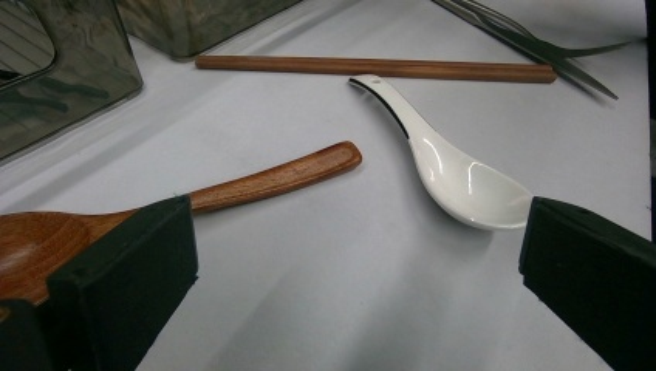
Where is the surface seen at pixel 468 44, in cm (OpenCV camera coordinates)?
(11.3, -11.2, 26.5)

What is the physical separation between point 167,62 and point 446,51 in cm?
19.7

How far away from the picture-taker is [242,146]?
6.70 inches

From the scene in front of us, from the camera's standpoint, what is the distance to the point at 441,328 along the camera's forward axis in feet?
0.41

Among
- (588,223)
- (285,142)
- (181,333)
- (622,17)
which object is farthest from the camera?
(622,17)

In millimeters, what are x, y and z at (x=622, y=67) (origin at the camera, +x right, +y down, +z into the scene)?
(241, -96, 271)

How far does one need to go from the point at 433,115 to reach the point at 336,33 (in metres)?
0.10

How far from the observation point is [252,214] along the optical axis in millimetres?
146

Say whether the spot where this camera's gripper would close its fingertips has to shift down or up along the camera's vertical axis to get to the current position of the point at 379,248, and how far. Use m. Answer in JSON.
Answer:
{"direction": "down", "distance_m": 0.020}

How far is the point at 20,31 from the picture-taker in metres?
0.13

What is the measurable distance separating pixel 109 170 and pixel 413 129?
14.7 centimetres

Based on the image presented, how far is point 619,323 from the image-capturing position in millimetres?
60

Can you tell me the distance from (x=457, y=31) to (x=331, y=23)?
106 mm

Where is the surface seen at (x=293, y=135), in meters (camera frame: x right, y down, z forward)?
(-0.018, -0.026, 0.179)

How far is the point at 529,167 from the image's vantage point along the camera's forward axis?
7.25 inches

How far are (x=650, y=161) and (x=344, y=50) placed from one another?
0.667ft

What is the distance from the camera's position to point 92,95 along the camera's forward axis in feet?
0.54

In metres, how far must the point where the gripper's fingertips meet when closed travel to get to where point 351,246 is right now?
0.04

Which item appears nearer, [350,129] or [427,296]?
[427,296]

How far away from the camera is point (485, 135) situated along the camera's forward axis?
197 mm

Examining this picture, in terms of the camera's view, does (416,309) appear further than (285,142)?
No

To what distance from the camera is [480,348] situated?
4.77 inches

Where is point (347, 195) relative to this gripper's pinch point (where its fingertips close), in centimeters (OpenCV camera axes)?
(-0.1, -0.2, 4.5)

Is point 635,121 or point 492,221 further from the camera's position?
point 635,121

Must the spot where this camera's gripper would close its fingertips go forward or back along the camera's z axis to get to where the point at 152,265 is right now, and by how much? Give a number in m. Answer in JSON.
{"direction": "back", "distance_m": 0.045}

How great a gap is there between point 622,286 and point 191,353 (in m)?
0.12

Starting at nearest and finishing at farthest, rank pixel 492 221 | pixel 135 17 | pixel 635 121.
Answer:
pixel 492 221, pixel 135 17, pixel 635 121
